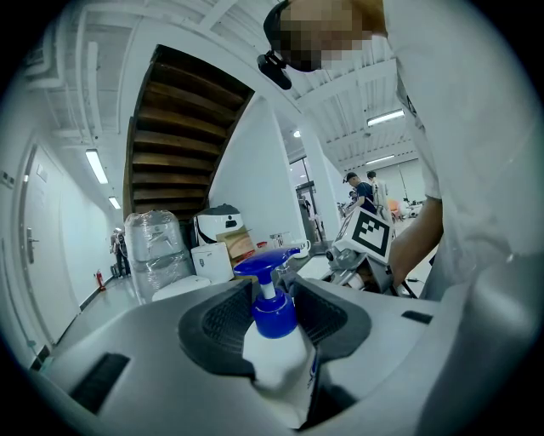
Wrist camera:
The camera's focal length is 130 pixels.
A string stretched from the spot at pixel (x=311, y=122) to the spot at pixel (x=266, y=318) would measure 8.8 feet.
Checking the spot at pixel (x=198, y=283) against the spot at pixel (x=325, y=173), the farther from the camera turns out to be the spot at pixel (x=325, y=173).
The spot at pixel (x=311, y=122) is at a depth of 6.4 feet.
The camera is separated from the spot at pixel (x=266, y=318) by 0.2 feet.
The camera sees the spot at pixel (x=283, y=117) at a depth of 7.1 feet.
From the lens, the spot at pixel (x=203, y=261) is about 3.1 feet away.
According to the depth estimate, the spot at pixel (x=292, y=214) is 4.2 feet from the camera.
